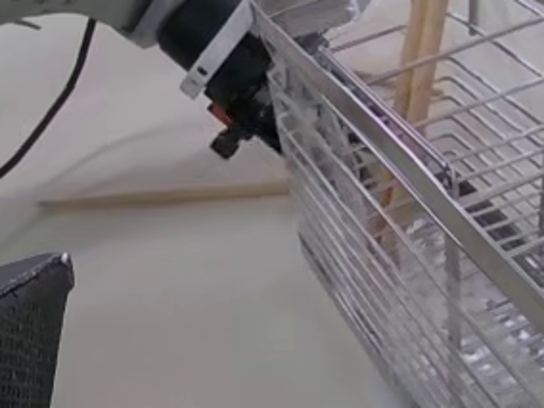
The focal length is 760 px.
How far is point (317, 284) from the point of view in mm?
358

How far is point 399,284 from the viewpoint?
23.9 centimetres

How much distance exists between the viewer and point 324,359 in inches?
12.67

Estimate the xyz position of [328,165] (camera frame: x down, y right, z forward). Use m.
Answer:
(-0.013, 0.019, 0.267)

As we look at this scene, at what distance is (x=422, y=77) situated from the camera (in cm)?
29.5

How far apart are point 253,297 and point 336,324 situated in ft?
0.144

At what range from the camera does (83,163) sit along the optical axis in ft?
1.530

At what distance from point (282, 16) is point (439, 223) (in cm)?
13.6

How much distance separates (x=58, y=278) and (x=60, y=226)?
0.340 metres

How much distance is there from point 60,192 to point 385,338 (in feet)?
0.801

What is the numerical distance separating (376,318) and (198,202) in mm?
163

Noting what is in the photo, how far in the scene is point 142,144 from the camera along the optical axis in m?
0.472

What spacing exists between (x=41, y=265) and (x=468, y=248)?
4.26 inches

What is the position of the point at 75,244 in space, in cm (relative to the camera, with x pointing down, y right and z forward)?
(2.2, -10.8, 41.1)

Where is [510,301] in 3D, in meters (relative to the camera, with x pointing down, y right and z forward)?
(0.022, 0.052, 0.169)

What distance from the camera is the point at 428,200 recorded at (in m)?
0.179

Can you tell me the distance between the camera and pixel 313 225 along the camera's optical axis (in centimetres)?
32.0

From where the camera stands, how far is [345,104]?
8.62 inches
